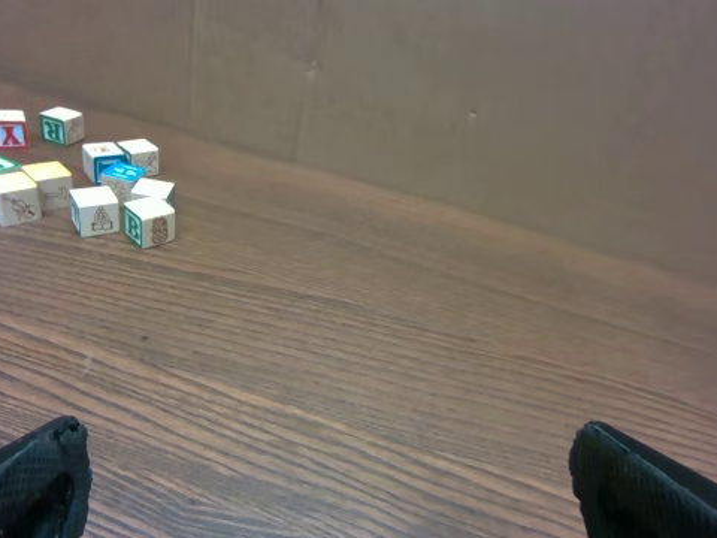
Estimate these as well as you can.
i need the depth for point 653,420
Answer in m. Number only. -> 0.360
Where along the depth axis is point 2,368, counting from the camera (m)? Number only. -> 0.266
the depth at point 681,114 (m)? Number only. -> 0.514
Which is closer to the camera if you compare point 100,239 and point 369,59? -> point 100,239
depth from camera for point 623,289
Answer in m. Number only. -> 0.528
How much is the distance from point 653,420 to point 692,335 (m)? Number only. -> 0.167
